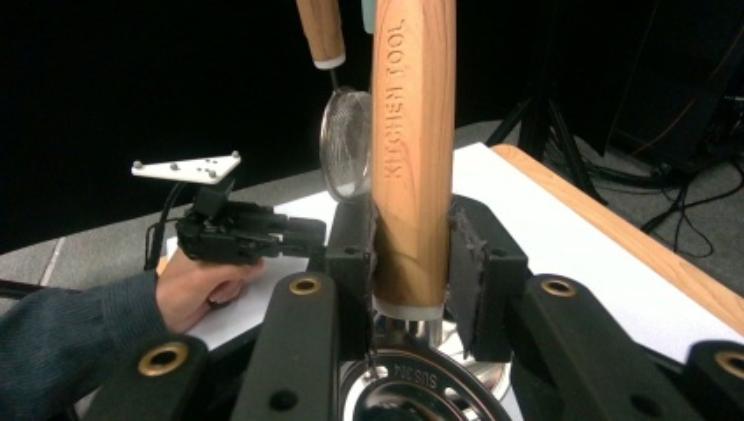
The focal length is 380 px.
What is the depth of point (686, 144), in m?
1.34
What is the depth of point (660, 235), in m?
1.29
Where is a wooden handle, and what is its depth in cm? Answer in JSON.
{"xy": [414, 21], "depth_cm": 9.4}
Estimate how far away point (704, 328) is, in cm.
34.9
